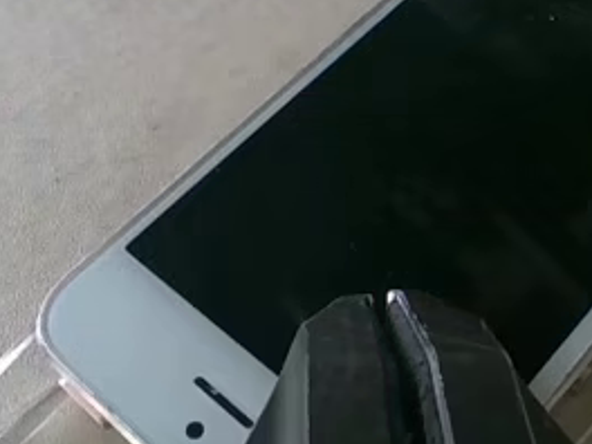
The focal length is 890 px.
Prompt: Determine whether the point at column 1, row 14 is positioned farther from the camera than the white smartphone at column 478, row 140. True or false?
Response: true

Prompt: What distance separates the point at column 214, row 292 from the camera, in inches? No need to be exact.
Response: I'd say 5 inches.

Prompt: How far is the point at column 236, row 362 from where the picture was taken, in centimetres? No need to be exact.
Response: Maybe 11 centimetres.

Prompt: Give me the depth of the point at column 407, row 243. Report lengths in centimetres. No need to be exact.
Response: It's roughly 12 centimetres from the lens.

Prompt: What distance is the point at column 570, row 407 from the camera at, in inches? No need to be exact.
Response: Estimated at 4 inches.

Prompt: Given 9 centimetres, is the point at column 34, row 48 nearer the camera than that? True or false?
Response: false

